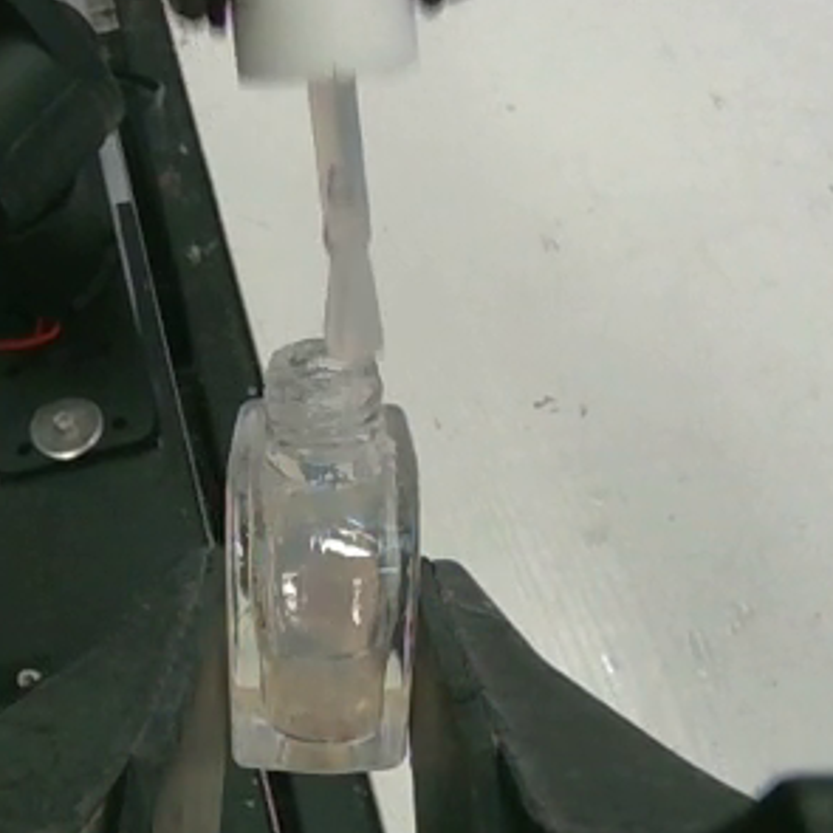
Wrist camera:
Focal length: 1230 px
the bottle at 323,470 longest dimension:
2 inches.
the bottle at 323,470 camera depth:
5 inches.
